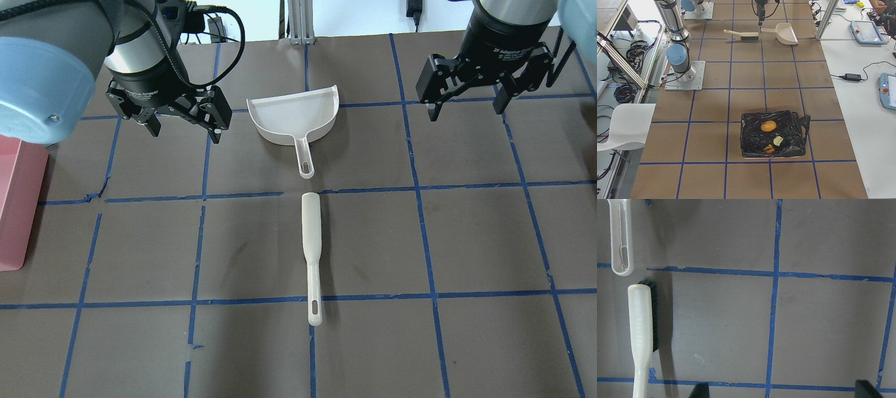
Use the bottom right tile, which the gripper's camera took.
the brush at <641, 331> L/R of the jaws ... left
the brush at <641, 331> depth along approach from the gripper tips ... 26 cm
